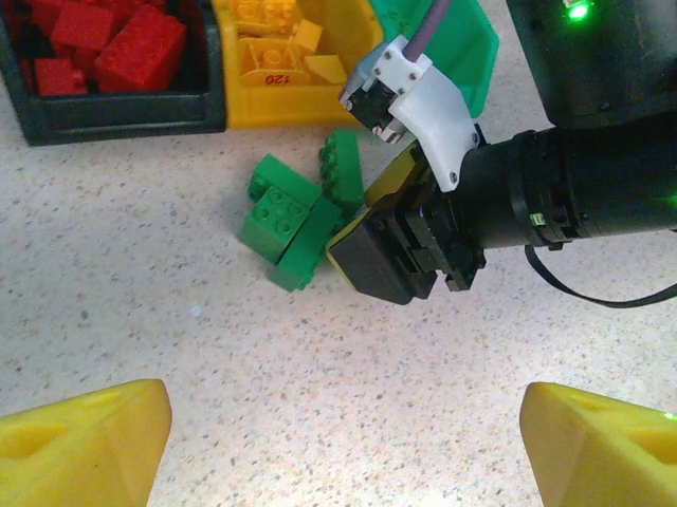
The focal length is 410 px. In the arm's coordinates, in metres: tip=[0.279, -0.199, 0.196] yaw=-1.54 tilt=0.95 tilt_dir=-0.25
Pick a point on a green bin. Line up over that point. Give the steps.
Green bin: pixel (471, 53)
Where the gripper would land: (236, 424)
Gap right in the picture ≈ 0.170 m
Gap up in the picture ≈ 0.318 m
Picture right, in the arm's axes = (cos(yaw), sin(yaw)) = (cos(-1.54), sin(-1.54)) = (0.031, -1.000)
Picture up, in the arm's axes = (-sin(yaw), cos(yaw)) = (1.000, 0.031)
Move = gap right × picture right + gap up × picture up = 0.170 × (0.031, -1.000) + 0.318 × (1.000, 0.031) = (0.323, -0.160) m
Goal = tip + move = (0.279, -0.199) + (0.323, -0.160) = (0.602, -0.359) m
Length of the move = √(0.323² + (-0.160)²) = 0.360 m
Lined up before moving (within 0.02 m)? 0.360 ≥ 0.02, so no
